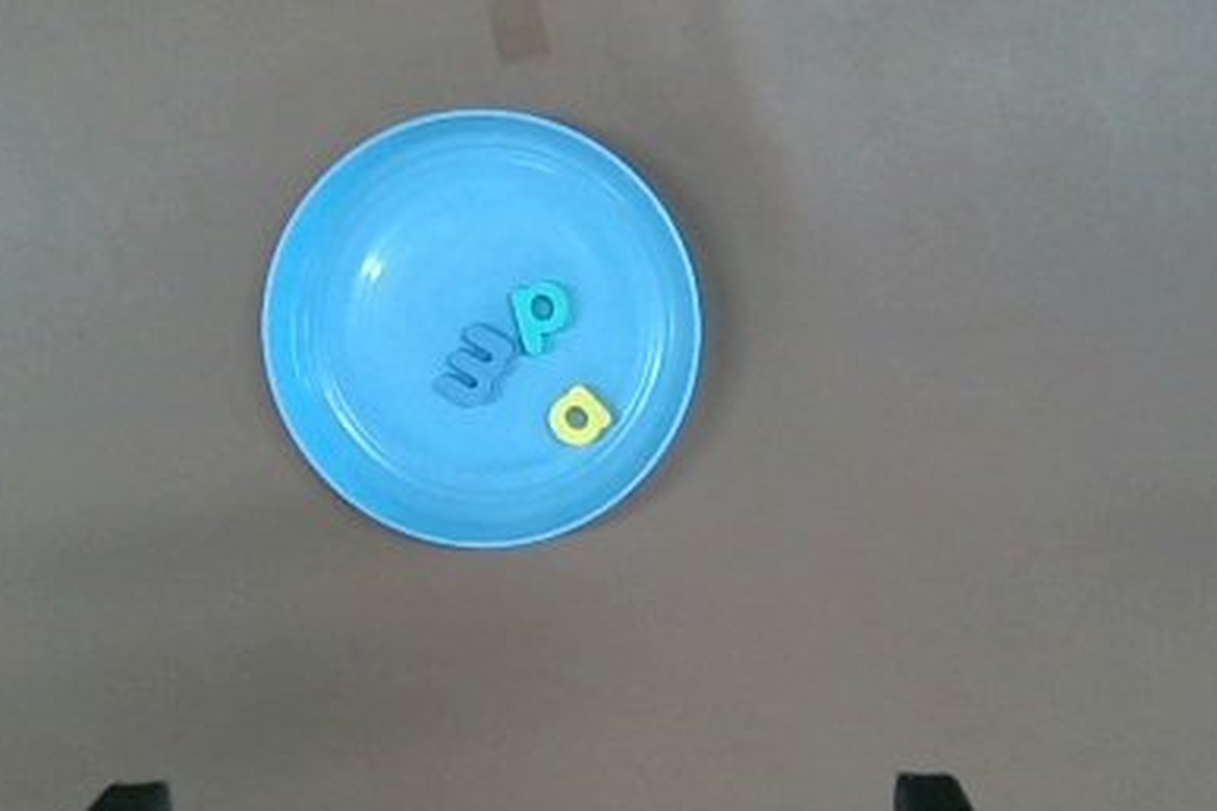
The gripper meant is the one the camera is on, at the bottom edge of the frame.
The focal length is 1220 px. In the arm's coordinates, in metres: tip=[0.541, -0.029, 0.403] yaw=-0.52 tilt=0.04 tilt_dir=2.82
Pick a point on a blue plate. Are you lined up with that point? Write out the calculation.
Blue plate: pixel (463, 209)
Going straight down, the gripper lands at: (626, 391)
Offset right in the image ≈ -0.073 m
Offset up in the image ≈ 0.086 m
Image right, in the arm's axes = (cos(yaw), sin(yaw)) = (cos(-0.52), sin(-0.52)) = (0.868, -0.497)
Image up, in the arm's axes = (-sin(yaw), cos(yaw)) = (0.497, 0.868)
Move = offset right × image right + offset up × image up = -0.073 × (0.868, -0.497) + 0.086 × (0.497, 0.868) = (-0.021, 0.111) m
Goal = tip + move = (0.541, -0.029) + (-0.021, 0.111) = (0.520, 0.082) m
Distance to move = √((-0.021)² + 0.111²) = 0.113 m
Lined up (within 0.02 m)? 0.113 ≥ 0.02, so no
